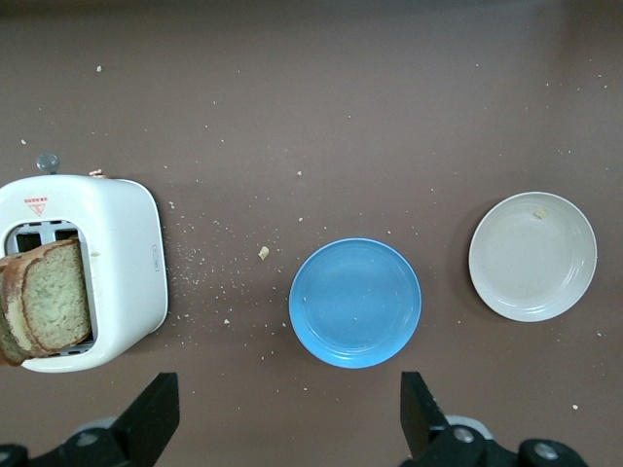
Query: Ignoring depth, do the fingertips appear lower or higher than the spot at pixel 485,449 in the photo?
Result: Higher.
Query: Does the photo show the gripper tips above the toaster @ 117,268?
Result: No.
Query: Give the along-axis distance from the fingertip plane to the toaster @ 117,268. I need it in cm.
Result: 26.1 centimeters.
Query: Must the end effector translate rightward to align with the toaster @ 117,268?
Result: No.
